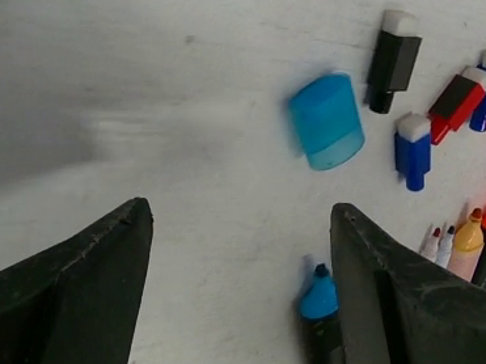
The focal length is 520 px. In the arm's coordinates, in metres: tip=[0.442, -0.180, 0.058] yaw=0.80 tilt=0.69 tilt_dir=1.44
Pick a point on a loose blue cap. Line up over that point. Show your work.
Loose blue cap: at (326, 119)
Going straight down, the gripper lands at: (177, 155)
Offset right in the picture ≈ 0.055 m
Offset up in the picture ≈ 0.006 m
Picture right, in the arm's axes = (cos(yaw), sin(yaw)) = (cos(0.80), sin(0.80)) = (0.697, 0.717)
Picture up, in the arm's axes = (-sin(yaw), cos(yaw)) = (-0.717, 0.697)
Move = offset right × picture right + offset up × picture up = 0.055 × (0.697, 0.717) + 0.006 × (-0.717, 0.697) = (0.034, 0.044) m
Target = tip + move = (0.442, -0.180) + (0.034, 0.044) = (0.476, -0.136) m
Length of the move = √(0.034² + 0.044²) = 0.056 m
Already lined up (within 0.02 m)? 0.056 ≥ 0.02, so no
